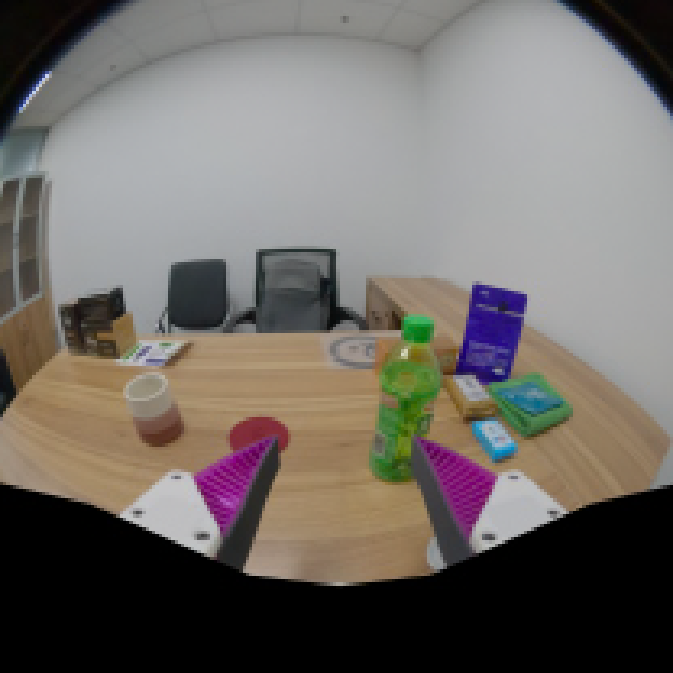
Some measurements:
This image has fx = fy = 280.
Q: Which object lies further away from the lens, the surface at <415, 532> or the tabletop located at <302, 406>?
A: The tabletop located at <302, 406>.
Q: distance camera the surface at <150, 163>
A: ~130.9 cm.
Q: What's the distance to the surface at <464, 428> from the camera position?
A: ~39.8 cm.
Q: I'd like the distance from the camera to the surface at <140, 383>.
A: ~35.2 cm.
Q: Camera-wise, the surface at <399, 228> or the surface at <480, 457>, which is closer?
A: The surface at <480, 457>.
